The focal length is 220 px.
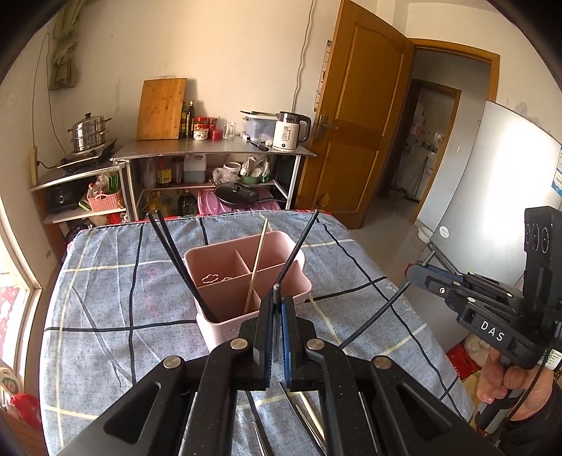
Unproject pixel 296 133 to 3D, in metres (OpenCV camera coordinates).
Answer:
(0.103, -0.659, 1.140)

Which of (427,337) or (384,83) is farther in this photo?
(384,83)

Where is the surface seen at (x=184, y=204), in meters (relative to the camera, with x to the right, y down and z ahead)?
(-0.710, -0.311, 1.498)

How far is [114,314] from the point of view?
0.925 feet

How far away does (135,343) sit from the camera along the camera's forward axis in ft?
0.84

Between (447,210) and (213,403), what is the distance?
1.07 metres

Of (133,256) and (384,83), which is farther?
(384,83)

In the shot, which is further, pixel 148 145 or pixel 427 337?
pixel 148 145

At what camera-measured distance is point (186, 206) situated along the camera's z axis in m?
1.50

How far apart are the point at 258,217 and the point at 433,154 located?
3.96 metres

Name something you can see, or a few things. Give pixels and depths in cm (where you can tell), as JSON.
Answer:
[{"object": "pink divided holder", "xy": [225, 267], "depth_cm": 29.2}, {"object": "fridge", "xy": [492, 182]}, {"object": "steel shelf", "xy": [211, 147], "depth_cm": 110.0}, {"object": "blue checked tablecloth", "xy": [105, 298], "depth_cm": 29.9}, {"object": "wooden door", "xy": [355, 123], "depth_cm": 130.9}, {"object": "kettle", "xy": [290, 132], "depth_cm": 111.9}]

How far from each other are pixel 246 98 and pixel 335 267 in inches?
55.26

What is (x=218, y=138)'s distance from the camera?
1291mm

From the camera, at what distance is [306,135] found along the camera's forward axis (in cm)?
116.7

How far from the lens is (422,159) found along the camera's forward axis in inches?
117.72

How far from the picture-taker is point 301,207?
1.64m

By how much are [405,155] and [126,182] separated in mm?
3609

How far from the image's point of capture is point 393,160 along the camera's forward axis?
2.72 m
